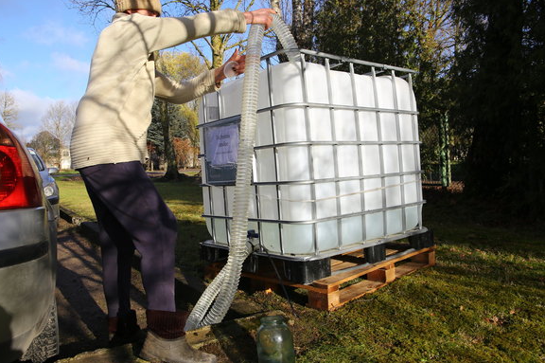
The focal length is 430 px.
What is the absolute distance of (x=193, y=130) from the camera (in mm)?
47401

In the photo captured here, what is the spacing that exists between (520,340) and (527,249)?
8.39ft

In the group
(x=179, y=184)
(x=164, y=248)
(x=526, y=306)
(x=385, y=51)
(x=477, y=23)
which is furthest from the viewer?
(x=179, y=184)

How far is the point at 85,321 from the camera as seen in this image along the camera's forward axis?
3.19 meters

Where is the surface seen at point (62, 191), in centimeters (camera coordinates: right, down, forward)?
(-852, 42, 1744)

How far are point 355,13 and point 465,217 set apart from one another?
5.12 metres

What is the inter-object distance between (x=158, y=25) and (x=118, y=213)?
95 centimetres

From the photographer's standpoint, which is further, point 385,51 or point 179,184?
point 179,184

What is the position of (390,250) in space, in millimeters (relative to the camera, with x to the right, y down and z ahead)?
(1059, 621, 3957)

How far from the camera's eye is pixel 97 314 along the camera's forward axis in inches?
132

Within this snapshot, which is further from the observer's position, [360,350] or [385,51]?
[385,51]

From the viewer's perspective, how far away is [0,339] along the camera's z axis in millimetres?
1397

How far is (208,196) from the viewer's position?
3646mm

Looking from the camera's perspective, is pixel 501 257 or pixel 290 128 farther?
pixel 501 257

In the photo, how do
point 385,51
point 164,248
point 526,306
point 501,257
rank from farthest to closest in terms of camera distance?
point 385,51 > point 501,257 > point 526,306 > point 164,248

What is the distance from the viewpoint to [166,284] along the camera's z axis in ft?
7.10

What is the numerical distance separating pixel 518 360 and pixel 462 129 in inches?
251

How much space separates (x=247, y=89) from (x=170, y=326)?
1405 mm

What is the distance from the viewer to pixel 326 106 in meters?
2.98

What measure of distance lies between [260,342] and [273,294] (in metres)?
1.40

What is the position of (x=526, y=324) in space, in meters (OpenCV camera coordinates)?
(1.48, 0.83, 2.59)

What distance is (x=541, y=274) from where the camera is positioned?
360cm

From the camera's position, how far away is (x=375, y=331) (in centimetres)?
257
